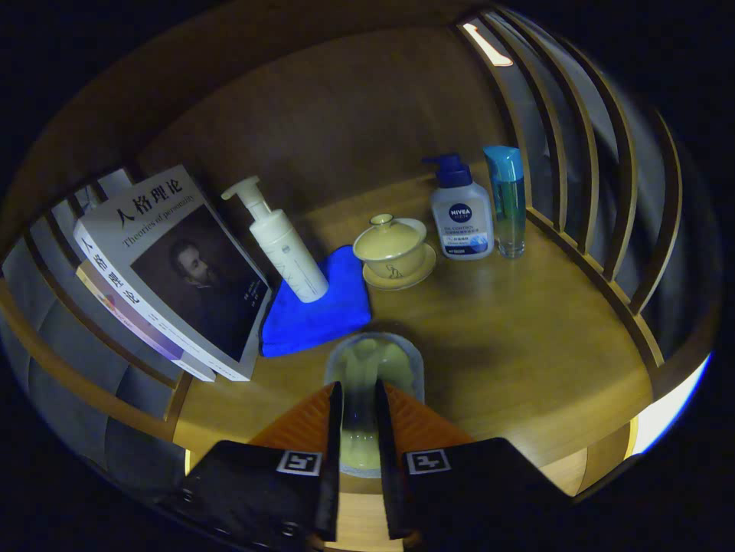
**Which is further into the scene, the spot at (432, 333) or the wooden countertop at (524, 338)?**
spot at (432, 333)

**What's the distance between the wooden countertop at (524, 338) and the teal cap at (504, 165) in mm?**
175

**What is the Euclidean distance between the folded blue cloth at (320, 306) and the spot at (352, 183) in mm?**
179

